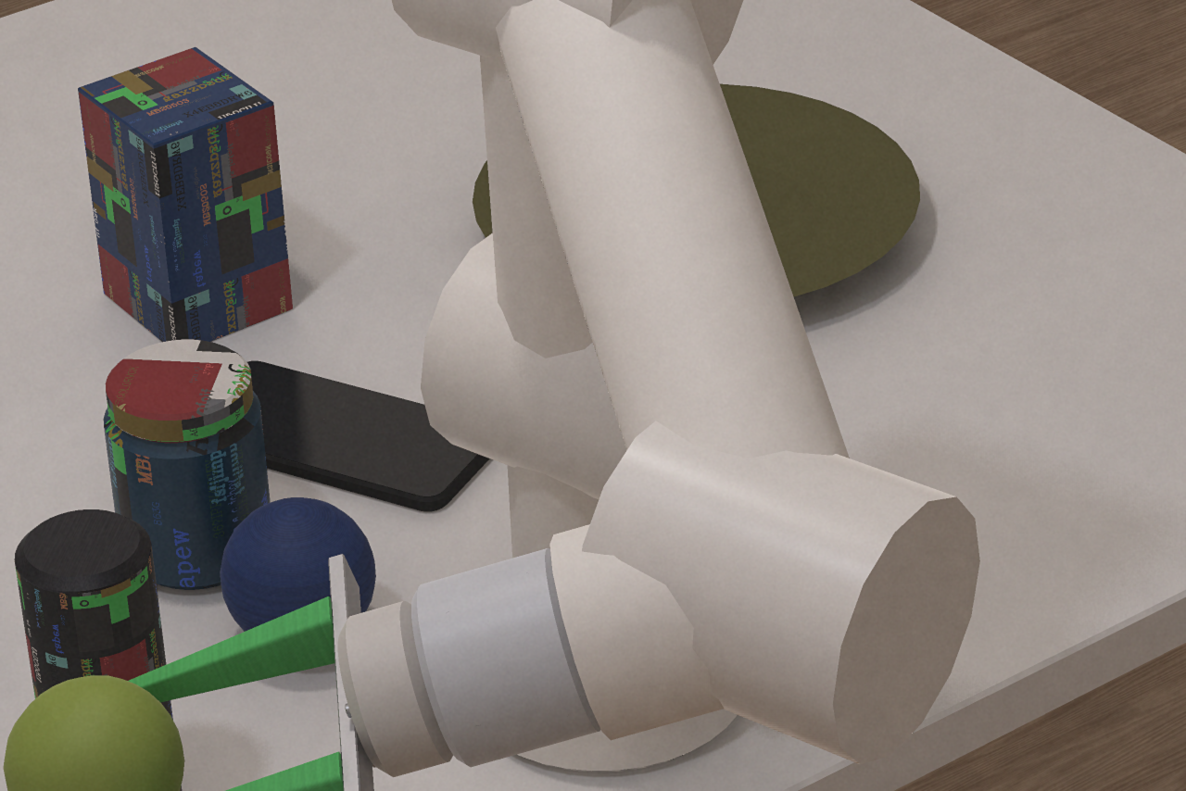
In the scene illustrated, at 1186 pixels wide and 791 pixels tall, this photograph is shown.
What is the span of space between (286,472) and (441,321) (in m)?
0.264

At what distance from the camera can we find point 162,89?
5.694 feet

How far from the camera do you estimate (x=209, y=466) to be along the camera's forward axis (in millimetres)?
1554

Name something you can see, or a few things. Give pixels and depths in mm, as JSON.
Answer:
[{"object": "phone", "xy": [358, 440], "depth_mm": 1674}, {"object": "box", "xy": [186, 197], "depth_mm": 1716}]

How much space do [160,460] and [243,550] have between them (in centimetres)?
6.0

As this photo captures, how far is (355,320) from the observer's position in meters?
1.777

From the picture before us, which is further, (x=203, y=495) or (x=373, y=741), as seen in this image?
(x=203, y=495)

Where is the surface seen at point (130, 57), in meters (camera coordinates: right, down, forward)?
(-0.260, -0.190, 2.017)

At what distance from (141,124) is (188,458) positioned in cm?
22.6

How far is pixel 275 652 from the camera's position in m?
1.259

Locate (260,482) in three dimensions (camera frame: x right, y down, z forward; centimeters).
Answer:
(-14.6, 3.8, 158.4)

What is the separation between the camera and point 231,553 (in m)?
1.527

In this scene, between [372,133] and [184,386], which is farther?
[372,133]

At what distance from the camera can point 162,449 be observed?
1.549 m

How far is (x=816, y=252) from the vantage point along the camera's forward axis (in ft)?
5.926

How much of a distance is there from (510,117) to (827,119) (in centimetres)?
57.1

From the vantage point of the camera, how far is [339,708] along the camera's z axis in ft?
4.004

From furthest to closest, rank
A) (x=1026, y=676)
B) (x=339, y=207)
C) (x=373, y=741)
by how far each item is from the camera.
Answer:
1. (x=339, y=207)
2. (x=1026, y=676)
3. (x=373, y=741)
